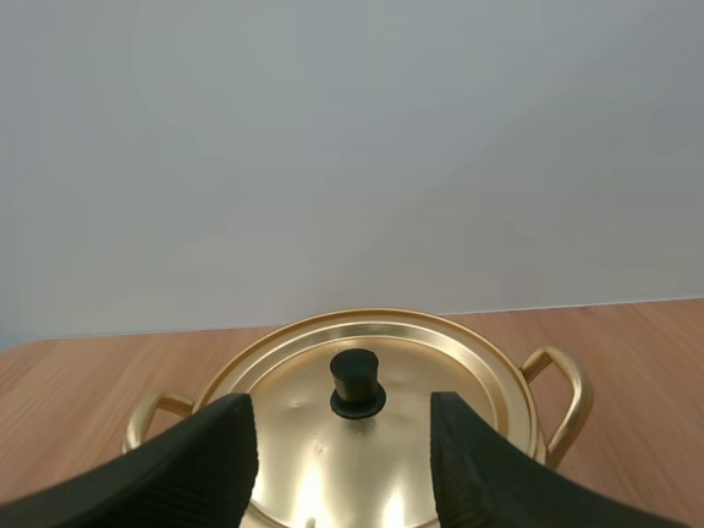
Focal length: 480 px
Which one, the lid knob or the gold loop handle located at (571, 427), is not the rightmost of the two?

The lid knob

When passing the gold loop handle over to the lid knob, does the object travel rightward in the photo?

No

